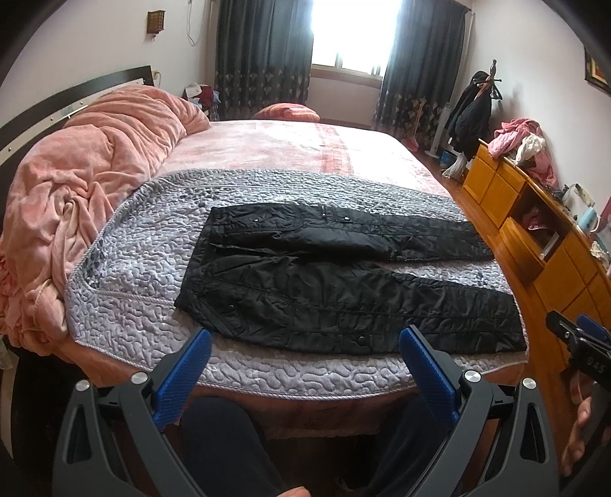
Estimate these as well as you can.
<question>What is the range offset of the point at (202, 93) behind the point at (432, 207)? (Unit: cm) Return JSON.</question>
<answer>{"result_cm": 101.8}</answer>
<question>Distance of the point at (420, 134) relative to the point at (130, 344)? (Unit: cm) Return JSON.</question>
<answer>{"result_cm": 388.1}</answer>
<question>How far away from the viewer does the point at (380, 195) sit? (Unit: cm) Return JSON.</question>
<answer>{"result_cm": 82.8}</answer>
